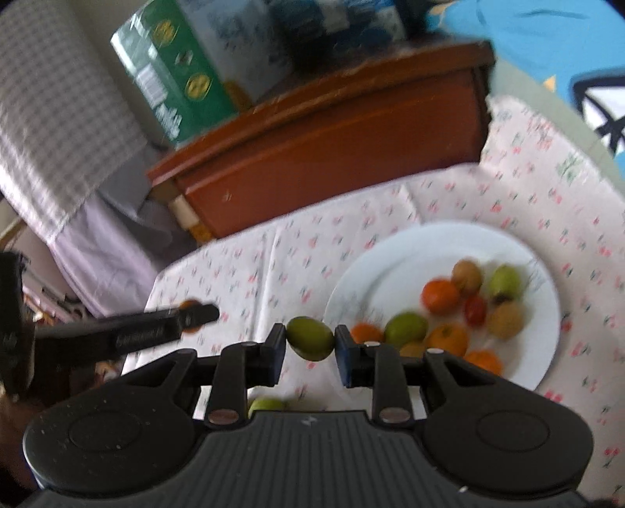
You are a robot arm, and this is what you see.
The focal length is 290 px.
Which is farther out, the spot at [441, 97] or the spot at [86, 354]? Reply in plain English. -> The spot at [441, 97] lies farther out.
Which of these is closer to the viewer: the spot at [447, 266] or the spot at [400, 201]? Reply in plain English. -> The nearer one is the spot at [447, 266].
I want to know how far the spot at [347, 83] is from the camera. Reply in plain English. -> It's 27.1 centimetres away.
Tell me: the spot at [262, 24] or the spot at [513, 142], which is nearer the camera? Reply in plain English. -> The closer one is the spot at [513, 142].
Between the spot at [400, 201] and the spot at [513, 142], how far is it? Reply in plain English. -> 16.3 centimetres
